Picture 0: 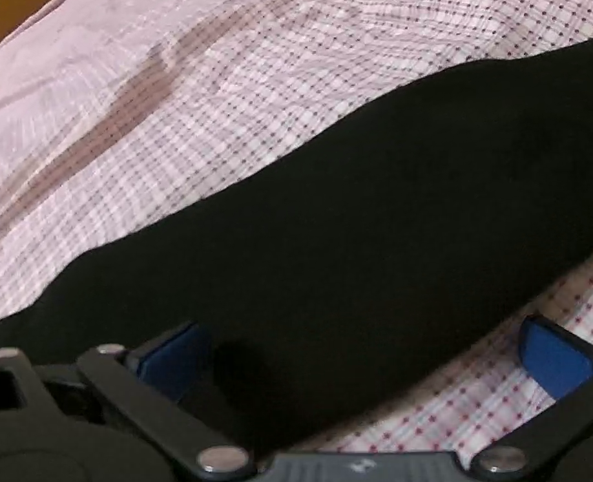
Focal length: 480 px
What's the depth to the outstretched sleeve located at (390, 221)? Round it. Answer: 15 cm
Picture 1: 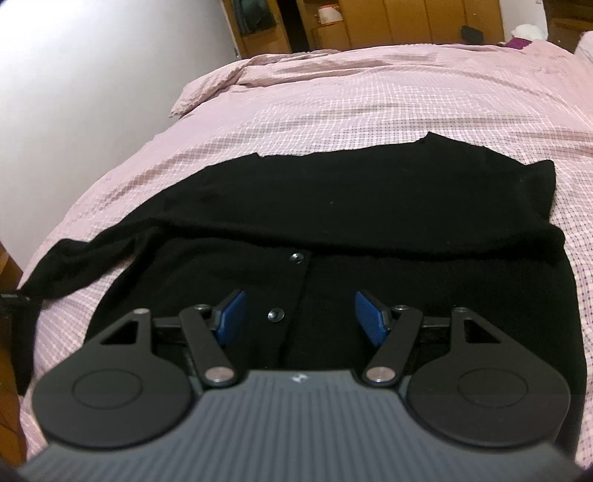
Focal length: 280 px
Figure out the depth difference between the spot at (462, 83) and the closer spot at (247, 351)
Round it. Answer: 35 cm
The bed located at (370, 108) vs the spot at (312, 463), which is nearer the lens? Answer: the spot at (312, 463)
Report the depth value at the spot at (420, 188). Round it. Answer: 26 cm
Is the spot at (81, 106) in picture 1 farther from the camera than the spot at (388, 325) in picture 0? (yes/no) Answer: yes
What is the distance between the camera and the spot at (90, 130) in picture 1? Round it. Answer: 138 cm
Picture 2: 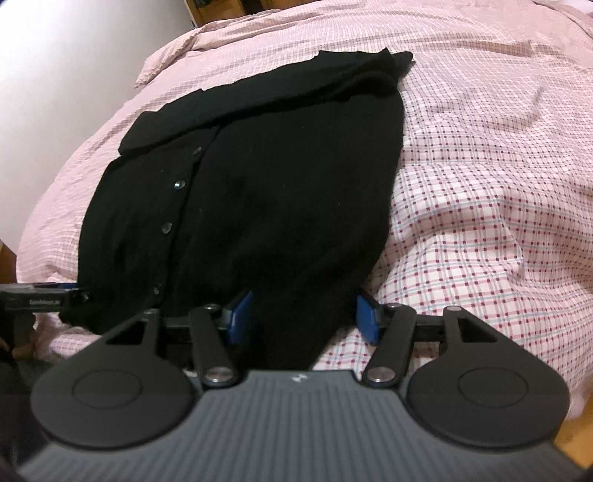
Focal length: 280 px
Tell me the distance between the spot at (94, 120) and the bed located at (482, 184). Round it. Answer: 239 cm
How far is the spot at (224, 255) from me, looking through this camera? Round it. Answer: 21 cm
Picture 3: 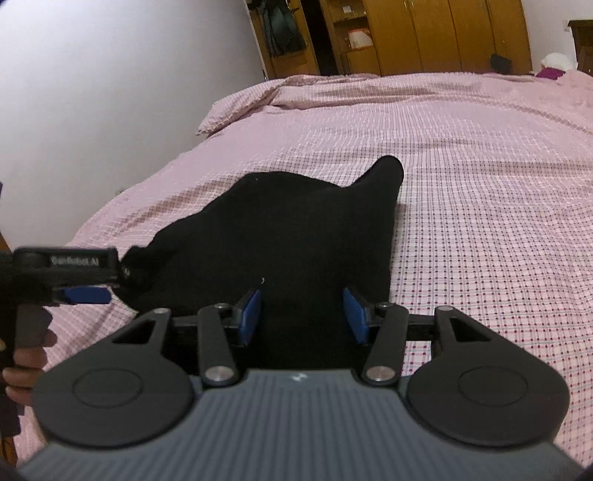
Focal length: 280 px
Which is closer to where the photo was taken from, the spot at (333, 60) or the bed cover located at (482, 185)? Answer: the bed cover located at (482, 185)
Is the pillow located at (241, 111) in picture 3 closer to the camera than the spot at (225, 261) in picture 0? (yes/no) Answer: no
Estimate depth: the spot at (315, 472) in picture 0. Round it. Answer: 6 cm
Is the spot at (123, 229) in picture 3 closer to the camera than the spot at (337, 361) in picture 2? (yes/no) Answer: no
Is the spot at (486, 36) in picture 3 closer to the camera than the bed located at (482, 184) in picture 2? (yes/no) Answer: no
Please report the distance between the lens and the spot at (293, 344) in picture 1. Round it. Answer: 17 cm
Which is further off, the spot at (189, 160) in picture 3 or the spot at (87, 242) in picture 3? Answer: the spot at (189, 160) in picture 3
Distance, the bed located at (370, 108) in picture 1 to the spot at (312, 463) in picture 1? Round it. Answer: 52 cm
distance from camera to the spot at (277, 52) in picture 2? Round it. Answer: 53 cm
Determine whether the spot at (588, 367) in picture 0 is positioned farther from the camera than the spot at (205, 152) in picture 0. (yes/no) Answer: no
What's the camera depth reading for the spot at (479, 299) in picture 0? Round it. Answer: 13 cm
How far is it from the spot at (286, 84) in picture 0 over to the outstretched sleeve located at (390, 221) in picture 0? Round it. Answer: 11 cm
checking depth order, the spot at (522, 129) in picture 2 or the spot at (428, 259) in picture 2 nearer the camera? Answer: the spot at (428, 259) in picture 2
